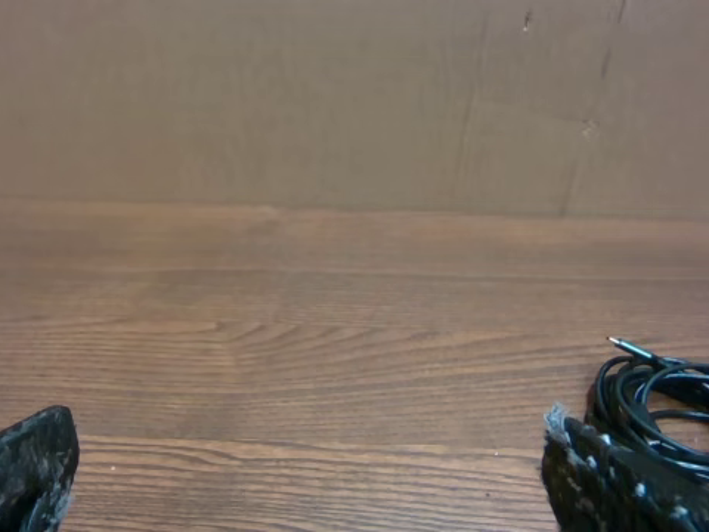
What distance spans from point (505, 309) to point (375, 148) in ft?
0.855

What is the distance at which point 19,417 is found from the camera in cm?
29.6

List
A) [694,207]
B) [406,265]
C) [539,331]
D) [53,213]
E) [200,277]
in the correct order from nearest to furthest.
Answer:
[539,331] < [200,277] < [406,265] < [53,213] < [694,207]

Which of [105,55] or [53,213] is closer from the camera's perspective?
[105,55]

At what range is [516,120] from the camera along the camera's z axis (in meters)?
0.586

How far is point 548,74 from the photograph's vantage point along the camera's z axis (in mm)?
563

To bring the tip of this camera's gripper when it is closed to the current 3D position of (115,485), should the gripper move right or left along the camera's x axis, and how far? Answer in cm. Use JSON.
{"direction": "left", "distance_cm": 12.8}

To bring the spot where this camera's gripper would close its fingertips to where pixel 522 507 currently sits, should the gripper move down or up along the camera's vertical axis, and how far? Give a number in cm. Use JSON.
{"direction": "down", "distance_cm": 10.1}

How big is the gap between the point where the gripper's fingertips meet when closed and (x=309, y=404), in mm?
243

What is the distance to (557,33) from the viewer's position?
21.36 inches

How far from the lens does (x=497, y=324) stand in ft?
1.392

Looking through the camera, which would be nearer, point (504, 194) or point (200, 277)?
point (200, 277)

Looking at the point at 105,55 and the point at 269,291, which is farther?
the point at 105,55

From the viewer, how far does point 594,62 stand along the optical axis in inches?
22.02

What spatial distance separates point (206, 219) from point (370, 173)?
0.211 meters

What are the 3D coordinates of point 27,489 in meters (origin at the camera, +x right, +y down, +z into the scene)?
(-0.055, 0.038, 0.076)

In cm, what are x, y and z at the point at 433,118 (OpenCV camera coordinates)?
(9.3, -17.5, 58.1)

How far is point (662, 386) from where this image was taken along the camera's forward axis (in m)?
0.355

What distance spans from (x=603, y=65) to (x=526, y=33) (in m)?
0.099

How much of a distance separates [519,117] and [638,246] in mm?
203

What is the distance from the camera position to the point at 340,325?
40.8 cm

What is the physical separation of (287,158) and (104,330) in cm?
30.9

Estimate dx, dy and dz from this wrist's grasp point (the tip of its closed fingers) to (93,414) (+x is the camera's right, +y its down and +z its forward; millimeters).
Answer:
(-165, 65, 209)

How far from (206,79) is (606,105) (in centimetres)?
46.9

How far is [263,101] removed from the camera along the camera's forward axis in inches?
22.03

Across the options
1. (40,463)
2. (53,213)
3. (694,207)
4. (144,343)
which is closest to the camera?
(40,463)

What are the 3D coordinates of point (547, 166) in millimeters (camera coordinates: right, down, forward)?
(238, -124, 616)
